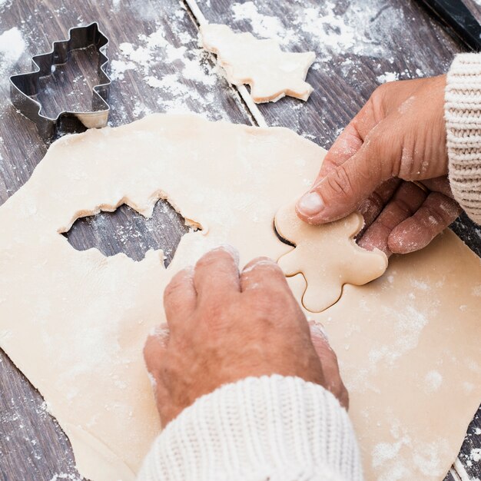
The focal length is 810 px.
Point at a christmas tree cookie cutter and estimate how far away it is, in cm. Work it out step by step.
Location: (47, 67)
Edges: (38, 130), (97, 25)
Span in pixels = √((97 − 38)² + (130 − 25)²) = 120 px
True span ≈ 7.4 cm
Distance from the camera = focal length × true span / span in pixels = 810 × 7.4 / 120 = 50.0 cm
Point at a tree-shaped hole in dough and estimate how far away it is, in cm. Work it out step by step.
Location: (131, 231)
Edges: (61, 233), (200, 228)
Span in pixels = √((200 − 61)² + (233 − 228)²) = 139 px
True span ≈ 8.2 cm
Distance from the camera = focal length × true span / span in pixels = 810 × 8.2 / 139 = 47.8 cm
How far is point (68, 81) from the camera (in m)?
0.519
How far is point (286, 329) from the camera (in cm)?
38.0
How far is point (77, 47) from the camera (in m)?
0.529
